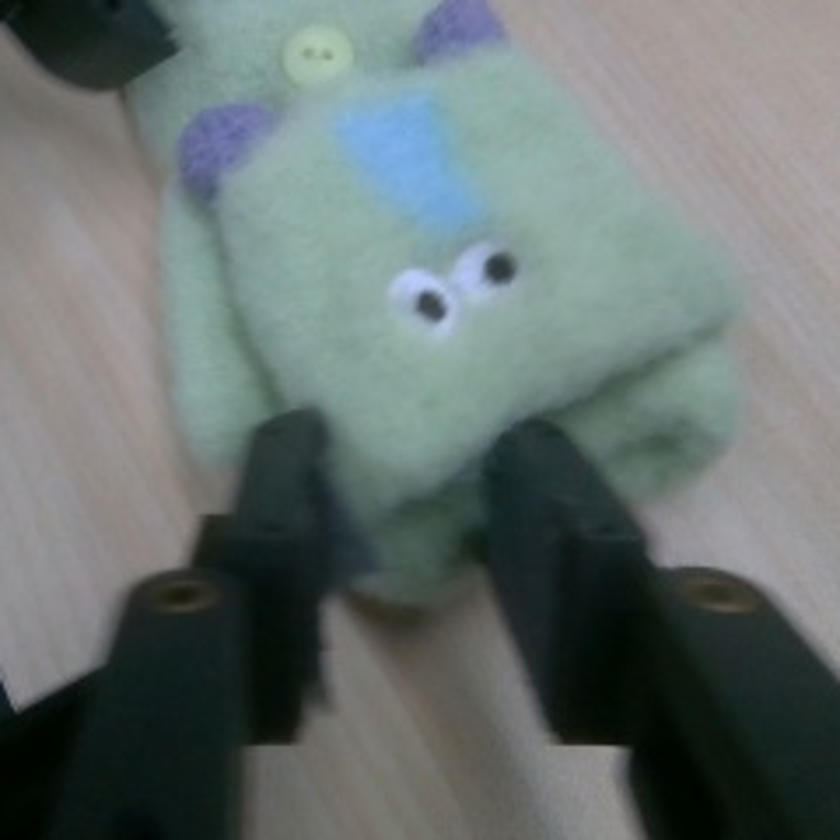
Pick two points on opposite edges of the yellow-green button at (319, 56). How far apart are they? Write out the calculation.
Actual span ≈ 1.1 cm
Endpoints: (285, 56), (351, 56)
Span in the image = 351 - 285 = 66 px
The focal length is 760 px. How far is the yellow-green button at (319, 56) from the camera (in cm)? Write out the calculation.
Depth = focal length · actual span / span in the image = 760 · 1.1 / 66 = 12.7 cm
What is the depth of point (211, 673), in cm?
5.7
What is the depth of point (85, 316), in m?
0.132
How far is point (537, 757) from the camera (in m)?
0.112
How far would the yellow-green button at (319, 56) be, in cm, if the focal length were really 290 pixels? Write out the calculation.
Depth = focal length · actual span / span in the image = 290 · 1.1 / 66 = 4.8 cm
